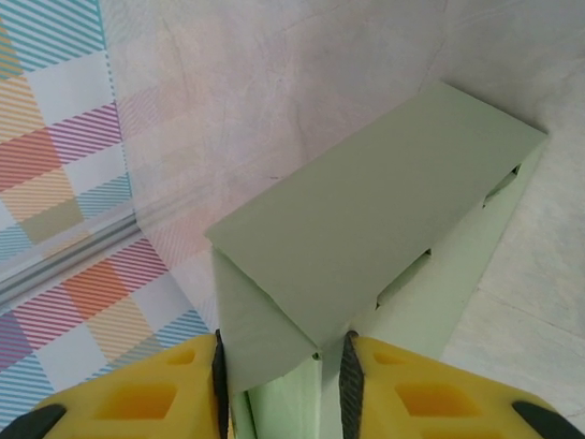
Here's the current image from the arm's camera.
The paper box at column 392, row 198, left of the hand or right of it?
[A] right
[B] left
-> A
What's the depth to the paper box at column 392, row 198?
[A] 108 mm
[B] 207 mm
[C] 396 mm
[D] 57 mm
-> A
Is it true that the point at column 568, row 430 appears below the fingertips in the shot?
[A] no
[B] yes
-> B
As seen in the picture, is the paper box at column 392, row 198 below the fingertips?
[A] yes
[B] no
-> B
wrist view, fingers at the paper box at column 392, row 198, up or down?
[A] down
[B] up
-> B
